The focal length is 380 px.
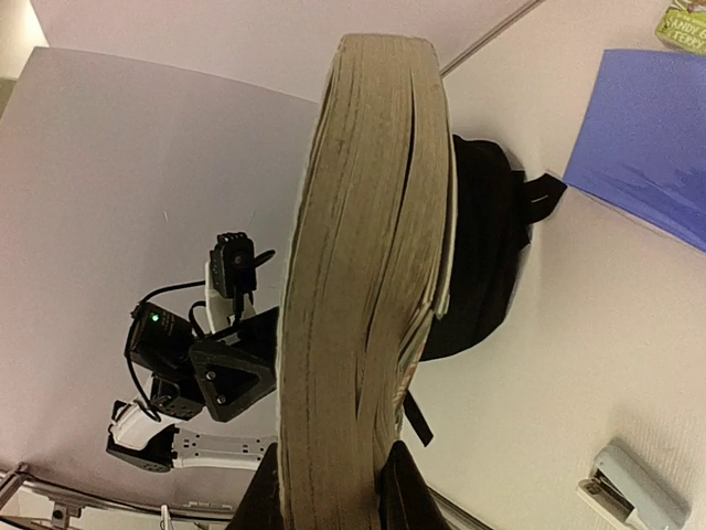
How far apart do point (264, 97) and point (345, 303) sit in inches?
36.79

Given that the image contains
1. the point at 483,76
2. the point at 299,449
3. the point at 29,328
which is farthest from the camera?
the point at 29,328

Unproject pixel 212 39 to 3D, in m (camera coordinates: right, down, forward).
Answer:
(-0.288, -0.491, 0.690)

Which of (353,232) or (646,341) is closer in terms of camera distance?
(353,232)

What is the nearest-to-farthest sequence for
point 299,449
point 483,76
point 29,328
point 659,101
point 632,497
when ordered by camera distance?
point 299,449, point 632,497, point 659,101, point 483,76, point 29,328

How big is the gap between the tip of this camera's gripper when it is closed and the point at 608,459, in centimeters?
27.6

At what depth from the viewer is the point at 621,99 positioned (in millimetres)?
271

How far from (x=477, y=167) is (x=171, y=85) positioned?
2.494ft

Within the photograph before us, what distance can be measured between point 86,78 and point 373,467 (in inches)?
40.57

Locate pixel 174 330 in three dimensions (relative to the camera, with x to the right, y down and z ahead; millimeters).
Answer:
(-169, 64, 349)

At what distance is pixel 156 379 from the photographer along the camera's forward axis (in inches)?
14.28

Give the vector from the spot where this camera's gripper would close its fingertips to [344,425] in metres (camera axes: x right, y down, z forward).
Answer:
(-0.002, -0.020, -0.024)

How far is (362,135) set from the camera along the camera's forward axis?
75 millimetres

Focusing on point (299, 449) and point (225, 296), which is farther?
point (225, 296)

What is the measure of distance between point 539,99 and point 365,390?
0.484 m

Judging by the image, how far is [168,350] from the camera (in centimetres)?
34.3

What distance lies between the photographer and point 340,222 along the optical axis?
72 millimetres

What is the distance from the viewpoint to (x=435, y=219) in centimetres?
7.6

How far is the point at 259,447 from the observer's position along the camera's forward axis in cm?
62.0

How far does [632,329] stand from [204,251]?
78.3 centimetres

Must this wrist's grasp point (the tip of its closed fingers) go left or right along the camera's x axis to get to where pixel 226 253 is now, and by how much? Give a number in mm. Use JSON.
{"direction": "left", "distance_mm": 102}

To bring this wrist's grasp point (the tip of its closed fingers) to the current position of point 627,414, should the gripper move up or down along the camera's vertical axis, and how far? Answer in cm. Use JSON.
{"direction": "down", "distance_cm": 7.8}

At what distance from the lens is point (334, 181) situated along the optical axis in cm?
7.3

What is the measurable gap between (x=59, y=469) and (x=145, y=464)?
425mm

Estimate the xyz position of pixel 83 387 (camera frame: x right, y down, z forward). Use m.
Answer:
(-0.576, 0.266, 0.671)

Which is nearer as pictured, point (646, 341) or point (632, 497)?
point (632, 497)

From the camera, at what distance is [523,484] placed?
1.091ft
